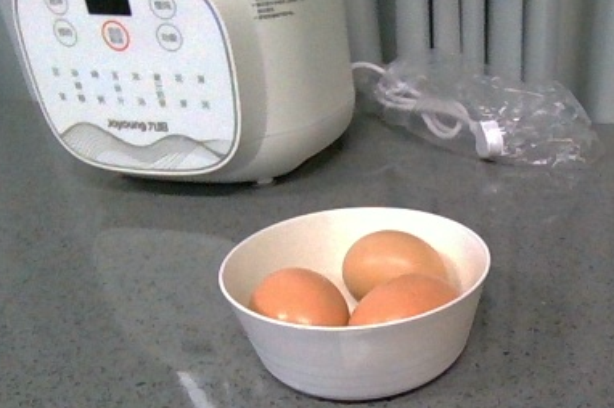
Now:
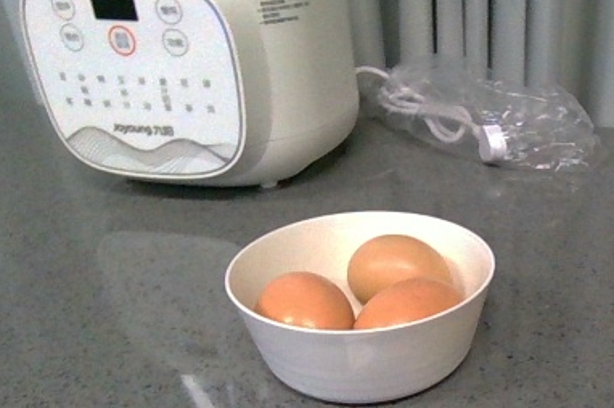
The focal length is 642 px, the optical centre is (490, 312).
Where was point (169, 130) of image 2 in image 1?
[163, 126]
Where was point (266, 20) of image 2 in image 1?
[260, 15]
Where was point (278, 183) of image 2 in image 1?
[274, 180]
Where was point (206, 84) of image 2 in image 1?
[200, 79]
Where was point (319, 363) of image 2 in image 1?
[313, 360]
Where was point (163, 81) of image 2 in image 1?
[157, 76]
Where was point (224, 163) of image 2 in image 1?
[219, 159]
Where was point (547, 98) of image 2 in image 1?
[544, 94]
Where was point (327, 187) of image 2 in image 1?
[323, 183]
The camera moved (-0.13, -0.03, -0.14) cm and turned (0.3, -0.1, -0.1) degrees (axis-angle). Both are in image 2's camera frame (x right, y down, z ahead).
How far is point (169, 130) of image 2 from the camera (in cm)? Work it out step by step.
In image 1: (163, 126)
Lens distortion: small
Without the rotation = (163, 126) rotated by (-0.3, 0.1, 0.1) degrees = (165, 129)
Shift in x = 165 - 169 = -4 px, too small to triangulate
Depth by eye: about 43.7 cm
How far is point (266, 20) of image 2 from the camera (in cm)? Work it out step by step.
In image 1: (260, 15)
Lens distortion: small
Without the rotation = (260, 15) rotated by (-0.3, 0.1, 0.1) degrees = (262, 19)
Shift in x = 262 - 266 = -4 px, too small to triangulate
Depth by eye: about 42.3 cm
